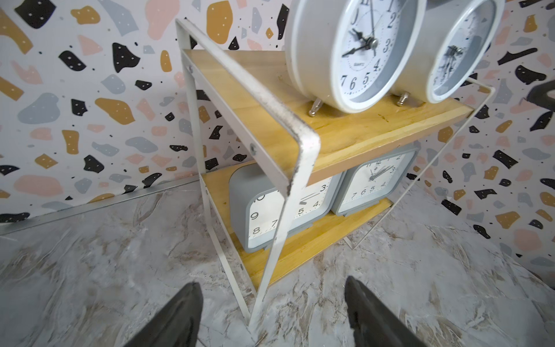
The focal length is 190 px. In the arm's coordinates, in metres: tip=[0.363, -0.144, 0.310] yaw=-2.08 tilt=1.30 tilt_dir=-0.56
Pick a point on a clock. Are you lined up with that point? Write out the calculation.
Clock: at (357, 64)
Where the gripper would land if it went straight down: below the image
Offset right in the image ≈ 0.046 m
Offset up in the image ≈ 0.113 m
Image right, in the arm's axes = (cos(yaw), sin(yaw)) = (cos(-2.08), sin(-2.08)) = (-0.487, -0.873)
Image up, in the arm's axes = (-sin(yaw), cos(yaw)) = (0.873, -0.487)
Move = offset right * image right + offset up * image up = 0.046 * (-0.487, -0.873) + 0.113 * (0.873, -0.487) = (0.076, -0.095) m
New position = tip + move = (0.363, -0.144) + (0.076, -0.095) = (0.439, -0.239) m
Length of the move = sqrt(0.076^2 + (-0.095)^2) = 0.122 m
Lined up (within 0.02 m)? 0.122 >= 0.02, so no
